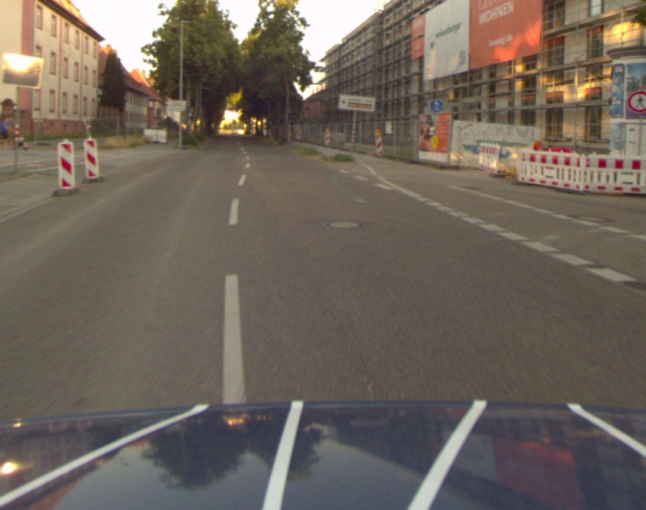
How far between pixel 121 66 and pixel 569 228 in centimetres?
7641

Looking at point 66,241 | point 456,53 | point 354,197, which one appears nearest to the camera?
point 66,241

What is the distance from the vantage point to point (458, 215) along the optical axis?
1085cm

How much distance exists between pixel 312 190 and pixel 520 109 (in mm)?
21812

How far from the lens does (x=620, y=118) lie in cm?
1597

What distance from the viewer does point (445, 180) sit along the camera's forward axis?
1859cm

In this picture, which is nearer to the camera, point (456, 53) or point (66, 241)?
point (66, 241)

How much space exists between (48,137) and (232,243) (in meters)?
37.4

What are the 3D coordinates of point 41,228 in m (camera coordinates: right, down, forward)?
(-4.72, -0.45, 8.94)

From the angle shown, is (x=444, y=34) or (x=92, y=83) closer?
(x=444, y=34)

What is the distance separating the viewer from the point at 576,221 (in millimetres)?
10736

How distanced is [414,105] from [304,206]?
146 ft

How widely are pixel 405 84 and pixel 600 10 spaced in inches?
1188

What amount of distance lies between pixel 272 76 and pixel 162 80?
1182cm

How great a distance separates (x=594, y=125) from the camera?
82.9ft

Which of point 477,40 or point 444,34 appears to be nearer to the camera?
point 477,40

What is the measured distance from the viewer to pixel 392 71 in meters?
58.8

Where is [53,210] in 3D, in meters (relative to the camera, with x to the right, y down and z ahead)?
(-5.33, -0.88, 10.49)

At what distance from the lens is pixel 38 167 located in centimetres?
1894

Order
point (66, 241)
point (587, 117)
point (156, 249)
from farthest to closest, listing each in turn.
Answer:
point (587, 117)
point (66, 241)
point (156, 249)

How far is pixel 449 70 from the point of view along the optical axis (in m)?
40.4

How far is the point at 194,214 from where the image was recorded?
10.3m

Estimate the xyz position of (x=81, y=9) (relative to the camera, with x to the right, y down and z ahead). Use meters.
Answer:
(-26.02, -25.97, 52.54)
